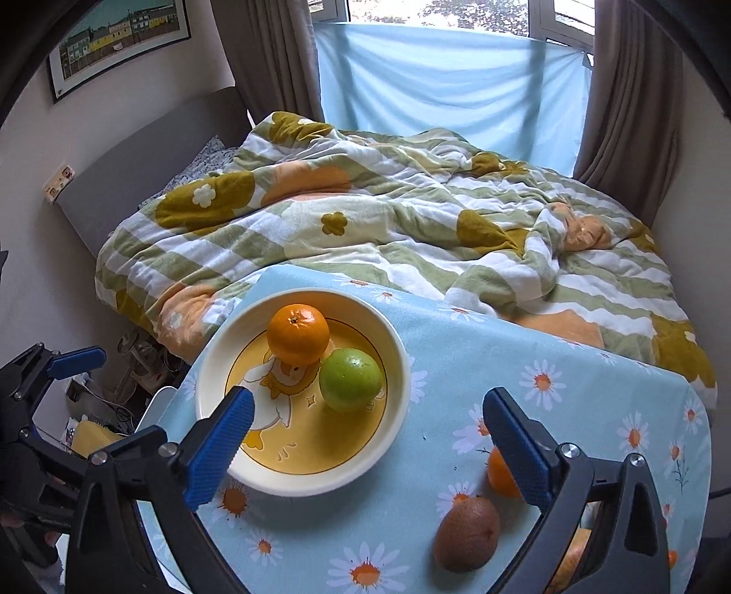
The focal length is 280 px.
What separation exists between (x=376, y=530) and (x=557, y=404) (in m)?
0.204

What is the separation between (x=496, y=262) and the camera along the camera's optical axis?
19.19 inches

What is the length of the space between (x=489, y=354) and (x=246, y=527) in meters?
0.287

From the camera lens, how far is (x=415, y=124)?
115.7 centimetres

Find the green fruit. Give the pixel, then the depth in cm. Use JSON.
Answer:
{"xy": [351, 379], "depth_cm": 20.6}

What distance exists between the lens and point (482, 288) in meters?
0.445

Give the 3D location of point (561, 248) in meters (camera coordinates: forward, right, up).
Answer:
(0.578, 0.502, 0.162)

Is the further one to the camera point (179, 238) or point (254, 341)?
point (179, 238)

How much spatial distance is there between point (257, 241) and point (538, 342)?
0.636 meters

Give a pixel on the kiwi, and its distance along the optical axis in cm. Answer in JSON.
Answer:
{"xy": [467, 533], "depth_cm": 14.2}

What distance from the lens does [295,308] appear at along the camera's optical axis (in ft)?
0.824

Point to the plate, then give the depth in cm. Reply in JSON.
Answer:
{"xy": [398, 402], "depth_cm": 21.1}

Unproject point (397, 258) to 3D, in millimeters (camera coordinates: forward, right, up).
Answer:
(593, 69, 115)

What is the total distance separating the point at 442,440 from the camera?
219mm

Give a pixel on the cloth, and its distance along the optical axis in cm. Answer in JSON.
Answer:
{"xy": [571, 393], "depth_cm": 22.3}

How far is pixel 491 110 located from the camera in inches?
37.69

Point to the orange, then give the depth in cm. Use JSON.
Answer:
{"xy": [298, 334], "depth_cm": 23.5}

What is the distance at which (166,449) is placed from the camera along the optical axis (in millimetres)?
63

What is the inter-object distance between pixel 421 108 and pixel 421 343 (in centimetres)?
131.7

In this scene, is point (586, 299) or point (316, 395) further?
point (586, 299)

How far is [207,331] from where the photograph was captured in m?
0.546

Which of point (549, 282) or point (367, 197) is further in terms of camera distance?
point (367, 197)
